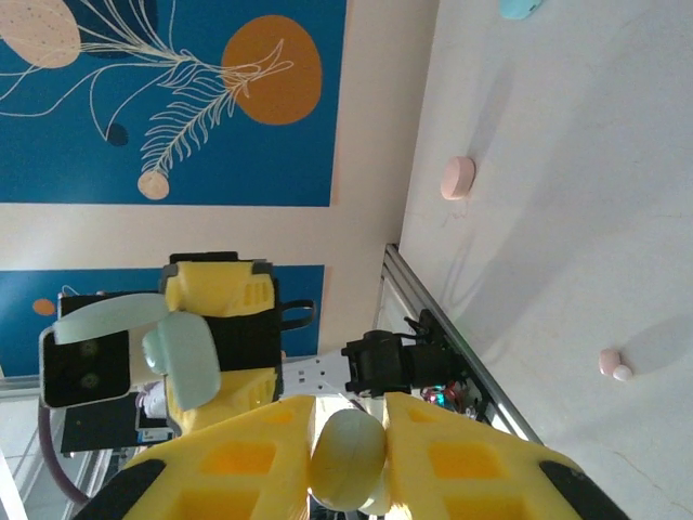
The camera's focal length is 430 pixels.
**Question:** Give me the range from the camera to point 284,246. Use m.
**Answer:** 0.820

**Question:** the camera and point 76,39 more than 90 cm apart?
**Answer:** no

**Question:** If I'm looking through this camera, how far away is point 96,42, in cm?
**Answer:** 61.1

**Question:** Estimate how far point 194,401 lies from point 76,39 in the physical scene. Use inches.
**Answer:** 26.1

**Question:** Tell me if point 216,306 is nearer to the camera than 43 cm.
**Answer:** yes

